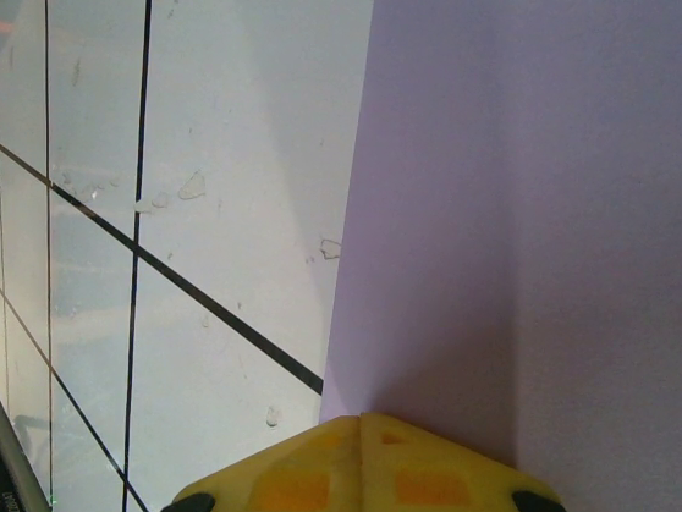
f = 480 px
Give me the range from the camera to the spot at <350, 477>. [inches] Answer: About 2.6 in
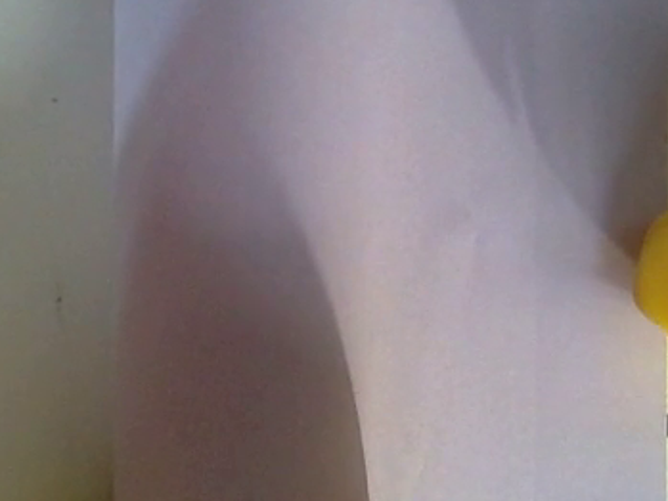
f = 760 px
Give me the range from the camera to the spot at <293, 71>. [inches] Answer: About 4.0 in
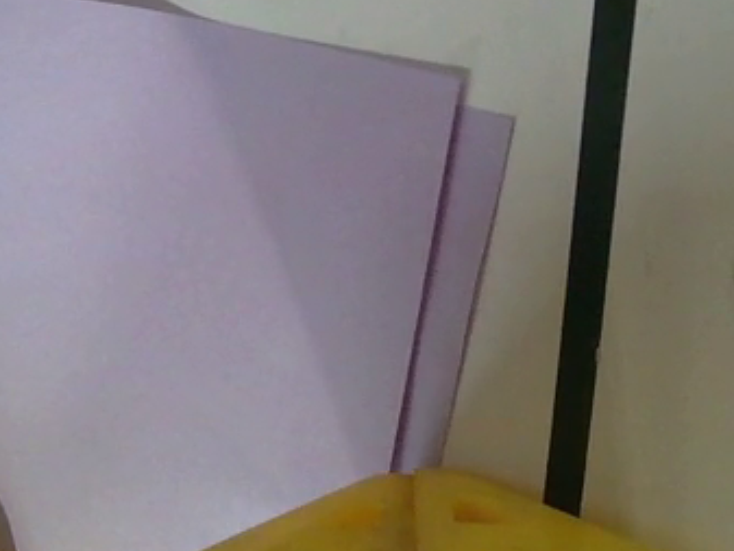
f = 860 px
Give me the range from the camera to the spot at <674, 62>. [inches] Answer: About 2.8 in
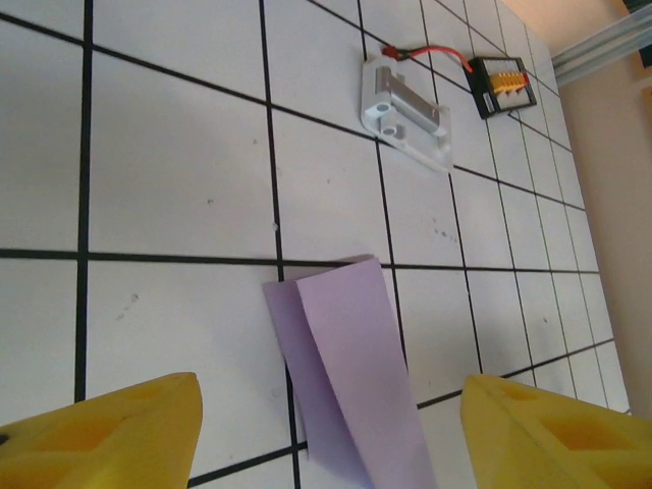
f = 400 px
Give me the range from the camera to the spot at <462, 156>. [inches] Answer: About 15.8 in
